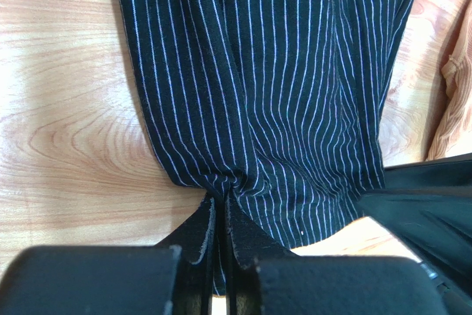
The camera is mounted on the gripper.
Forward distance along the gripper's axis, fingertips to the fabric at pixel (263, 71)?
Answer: 4.6 cm
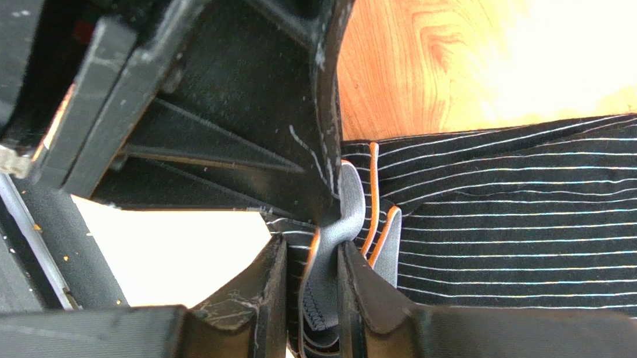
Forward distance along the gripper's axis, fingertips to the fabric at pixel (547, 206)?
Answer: 1.7 cm
